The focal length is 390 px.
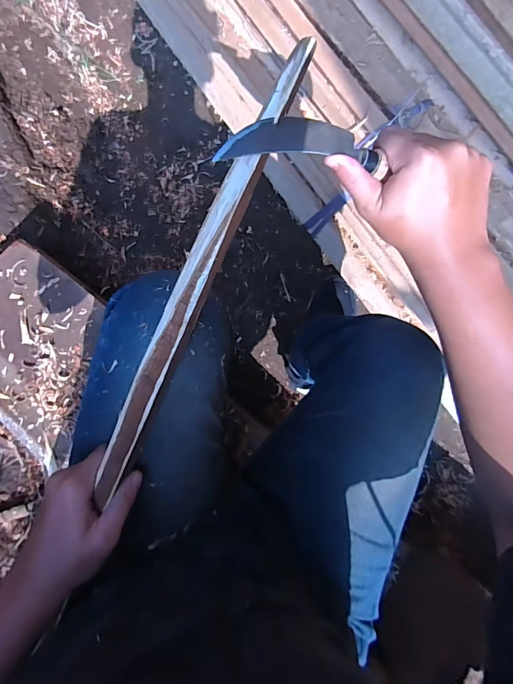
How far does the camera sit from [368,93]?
58.8 cm

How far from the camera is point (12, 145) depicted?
32.24 inches

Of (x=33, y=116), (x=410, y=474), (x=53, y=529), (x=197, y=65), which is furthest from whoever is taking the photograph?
(x=33, y=116)

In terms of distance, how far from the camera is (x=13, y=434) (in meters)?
0.820

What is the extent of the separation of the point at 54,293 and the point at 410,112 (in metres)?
0.719

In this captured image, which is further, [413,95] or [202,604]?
[413,95]

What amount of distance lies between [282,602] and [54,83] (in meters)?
1.205

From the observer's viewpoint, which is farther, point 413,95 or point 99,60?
point 99,60

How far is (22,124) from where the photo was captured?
0.836 m

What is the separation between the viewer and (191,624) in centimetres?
32.0

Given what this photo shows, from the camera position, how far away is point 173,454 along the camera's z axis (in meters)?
0.383

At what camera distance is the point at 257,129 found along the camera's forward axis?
24.1 cm

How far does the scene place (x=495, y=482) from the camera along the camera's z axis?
1.096ft

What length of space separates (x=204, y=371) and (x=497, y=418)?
0.723 ft

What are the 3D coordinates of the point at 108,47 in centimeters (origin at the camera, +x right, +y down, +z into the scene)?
(-38.8, -77.5, 84.5)

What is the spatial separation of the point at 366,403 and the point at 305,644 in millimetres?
219

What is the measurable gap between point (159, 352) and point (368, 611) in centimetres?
40.3

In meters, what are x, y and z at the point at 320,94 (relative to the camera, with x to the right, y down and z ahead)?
(0.103, -0.417, 0.598)

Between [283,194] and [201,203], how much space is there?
0.780ft

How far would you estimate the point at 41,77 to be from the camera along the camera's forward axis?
882 mm

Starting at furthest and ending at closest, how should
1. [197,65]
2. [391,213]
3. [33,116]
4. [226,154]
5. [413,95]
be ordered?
[33,116], [197,65], [413,95], [391,213], [226,154]

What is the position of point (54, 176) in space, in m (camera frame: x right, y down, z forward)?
(-0.525, -0.431, 0.871)

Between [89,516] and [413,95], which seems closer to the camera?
[89,516]
